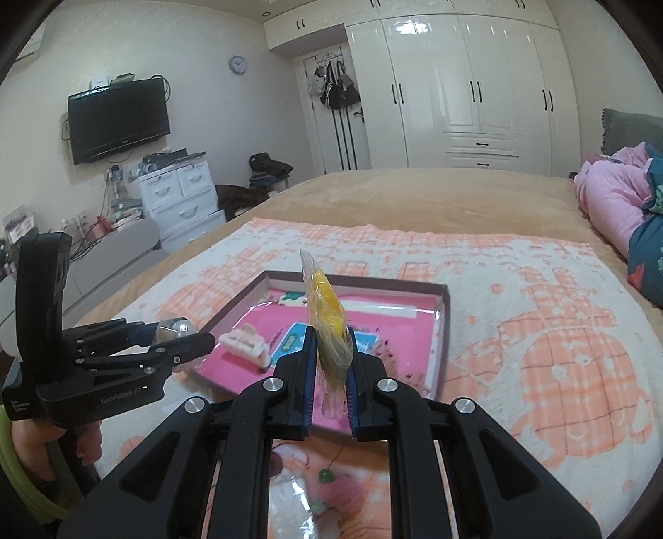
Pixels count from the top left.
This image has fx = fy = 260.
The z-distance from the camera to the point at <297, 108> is 2.83 m.
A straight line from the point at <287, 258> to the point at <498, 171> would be 1.45 m long.
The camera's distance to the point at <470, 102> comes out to 1.72 m.
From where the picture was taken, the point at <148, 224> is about 1.14 m away.
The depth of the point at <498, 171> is 1.22 m.
